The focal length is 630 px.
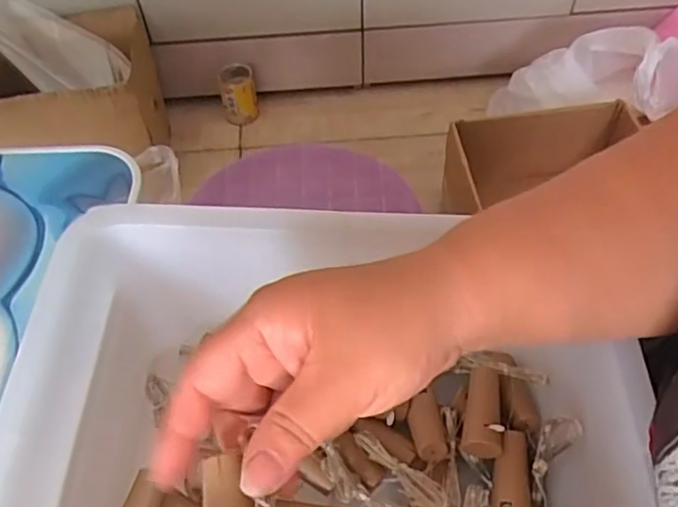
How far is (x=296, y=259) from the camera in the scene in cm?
35.0

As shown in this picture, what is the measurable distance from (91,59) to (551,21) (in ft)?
2.69

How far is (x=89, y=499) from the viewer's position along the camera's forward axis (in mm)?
342

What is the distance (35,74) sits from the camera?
1043 mm

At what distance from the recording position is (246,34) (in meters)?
1.11

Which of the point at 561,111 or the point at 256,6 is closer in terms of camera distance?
the point at 561,111

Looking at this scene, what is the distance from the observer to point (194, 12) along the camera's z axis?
42.01 inches

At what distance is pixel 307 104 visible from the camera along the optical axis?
4.027ft

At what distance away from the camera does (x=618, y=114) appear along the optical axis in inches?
39.52

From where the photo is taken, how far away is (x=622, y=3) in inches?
45.18

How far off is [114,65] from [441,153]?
23.11 inches

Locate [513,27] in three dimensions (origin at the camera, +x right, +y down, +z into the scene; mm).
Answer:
(325, -421, 1166)

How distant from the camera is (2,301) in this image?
35.2 cm

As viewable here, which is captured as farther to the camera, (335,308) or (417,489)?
(417,489)

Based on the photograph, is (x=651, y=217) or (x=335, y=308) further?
(x=651, y=217)

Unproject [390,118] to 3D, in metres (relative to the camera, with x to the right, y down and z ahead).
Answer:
(0.100, -0.262, 1.211)

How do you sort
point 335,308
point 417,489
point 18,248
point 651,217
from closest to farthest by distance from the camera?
1. point 335,308
2. point 651,217
3. point 417,489
4. point 18,248

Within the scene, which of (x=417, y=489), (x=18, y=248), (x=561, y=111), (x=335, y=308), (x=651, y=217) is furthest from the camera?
(x=561, y=111)

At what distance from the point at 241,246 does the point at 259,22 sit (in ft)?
2.82

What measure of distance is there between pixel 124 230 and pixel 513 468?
0.24m

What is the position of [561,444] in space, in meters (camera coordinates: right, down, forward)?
(0.115, 0.099, 0.323)

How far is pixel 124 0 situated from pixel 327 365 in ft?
3.30

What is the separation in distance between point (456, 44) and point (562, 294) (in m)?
1.02
